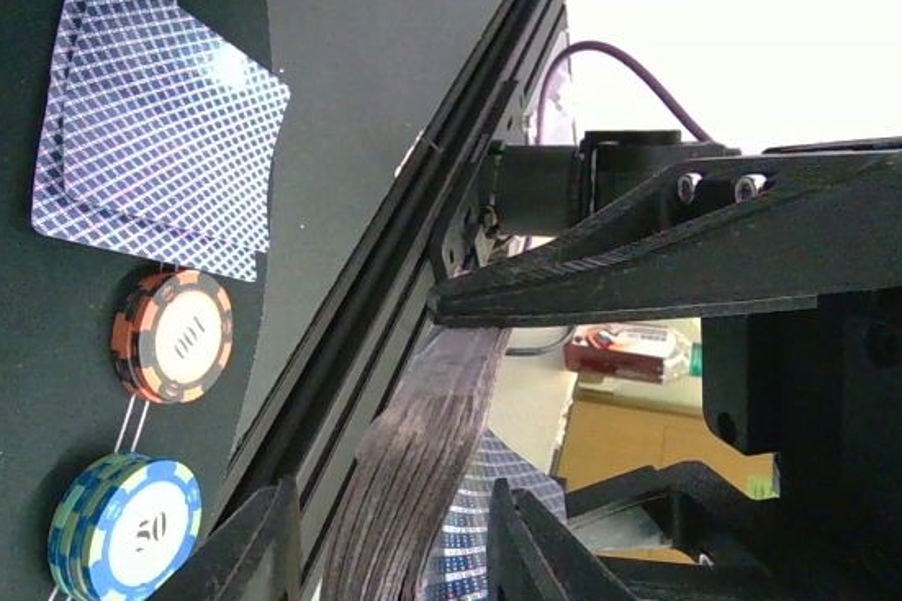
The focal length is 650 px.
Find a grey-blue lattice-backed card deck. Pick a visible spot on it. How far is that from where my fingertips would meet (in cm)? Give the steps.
Where the fingertips would meet: at (394, 521), depth ~ 9.6 cm
Grey-blue lattice-backed card deck: at (171, 113), depth ~ 18.7 cm
Forward = object depth - fingertip depth = 18.7 - 9.6 = 9.1 cm
Right of the fingertips ~ -6.5 cm
Down from the fingertips ~ -8.7 cm
Total distance = sqrt(forward**2 + right**2 + down**2) = sqrt(9.1**2 + (-6.5)**2 + (-8.7)**2) = 14.2 cm
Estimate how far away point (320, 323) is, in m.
0.289
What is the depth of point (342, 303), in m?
0.311
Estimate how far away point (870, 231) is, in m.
0.098
